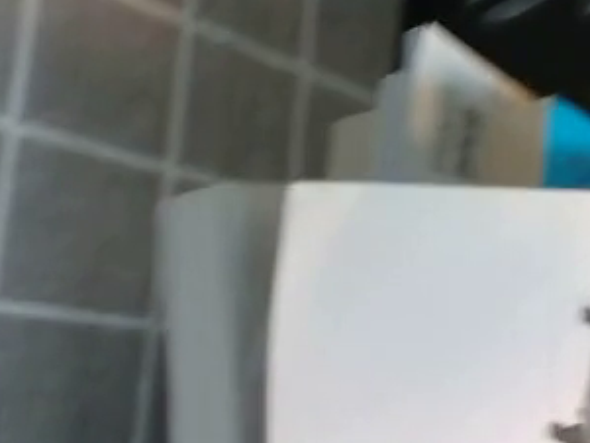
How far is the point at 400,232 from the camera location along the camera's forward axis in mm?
261

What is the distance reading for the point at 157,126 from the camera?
0.323 m

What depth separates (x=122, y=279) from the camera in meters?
0.310

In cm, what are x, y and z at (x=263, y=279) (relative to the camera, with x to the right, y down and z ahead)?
(-0.6, 1.2, 24.0)

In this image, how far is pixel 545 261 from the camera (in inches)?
12.10

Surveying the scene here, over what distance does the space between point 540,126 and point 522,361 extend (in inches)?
3.18

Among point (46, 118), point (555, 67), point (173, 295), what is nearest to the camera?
point (173, 295)

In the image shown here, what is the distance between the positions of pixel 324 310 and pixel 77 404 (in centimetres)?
8.3

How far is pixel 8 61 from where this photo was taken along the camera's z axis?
0.951ft

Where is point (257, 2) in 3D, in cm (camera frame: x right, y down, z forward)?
(-1.1, -6.7, 36.0)

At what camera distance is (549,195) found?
1.020 ft

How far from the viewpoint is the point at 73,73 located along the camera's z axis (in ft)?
0.998

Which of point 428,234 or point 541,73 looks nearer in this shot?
point 428,234

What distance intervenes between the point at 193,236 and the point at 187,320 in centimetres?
1.7

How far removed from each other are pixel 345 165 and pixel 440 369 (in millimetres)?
111

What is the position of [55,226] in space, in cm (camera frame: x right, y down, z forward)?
(-5.8, 0.1, 29.5)

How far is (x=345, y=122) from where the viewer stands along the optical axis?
14.78 inches

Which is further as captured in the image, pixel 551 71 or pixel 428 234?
pixel 551 71

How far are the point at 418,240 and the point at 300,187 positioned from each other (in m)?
0.040

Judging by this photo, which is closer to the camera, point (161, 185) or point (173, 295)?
point (173, 295)

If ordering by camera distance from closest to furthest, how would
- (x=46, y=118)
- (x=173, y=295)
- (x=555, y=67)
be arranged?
(x=173, y=295)
(x=46, y=118)
(x=555, y=67)

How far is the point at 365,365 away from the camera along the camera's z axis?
0.822 ft

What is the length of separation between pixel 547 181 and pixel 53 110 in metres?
0.141
